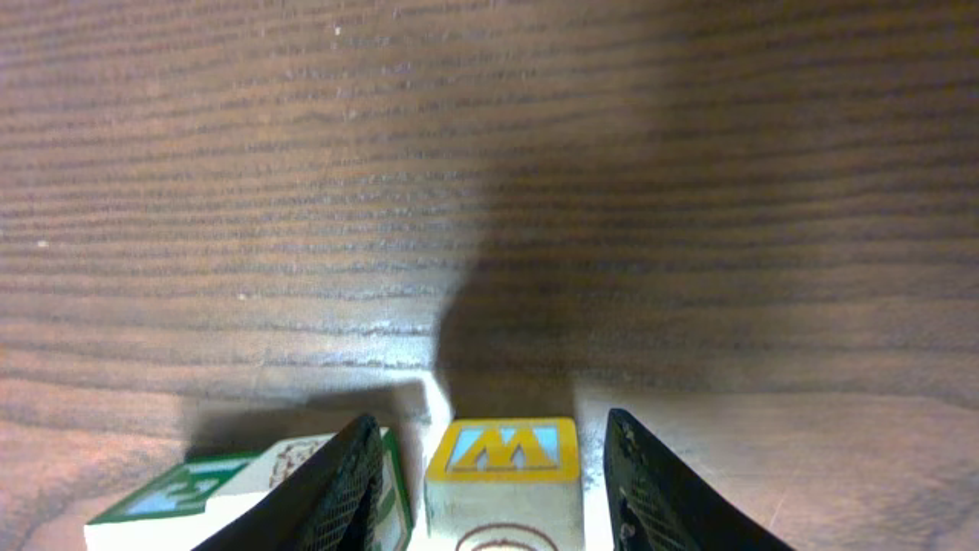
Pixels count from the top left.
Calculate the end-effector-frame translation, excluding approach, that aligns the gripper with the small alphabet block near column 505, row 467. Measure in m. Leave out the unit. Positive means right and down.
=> 0.004, 0.002
